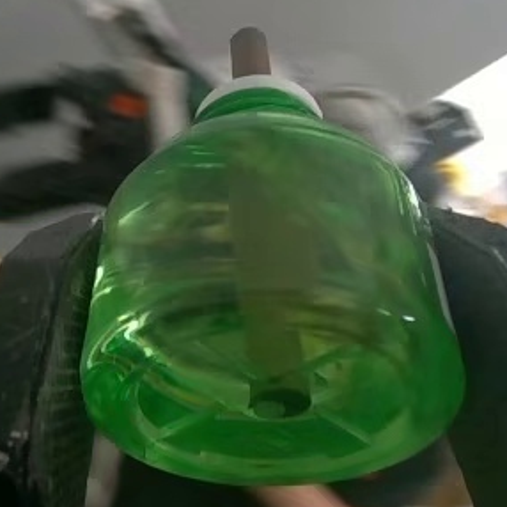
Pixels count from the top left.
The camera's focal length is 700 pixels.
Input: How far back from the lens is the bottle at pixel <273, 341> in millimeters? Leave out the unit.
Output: 73
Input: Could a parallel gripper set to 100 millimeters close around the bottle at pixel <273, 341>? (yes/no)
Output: yes
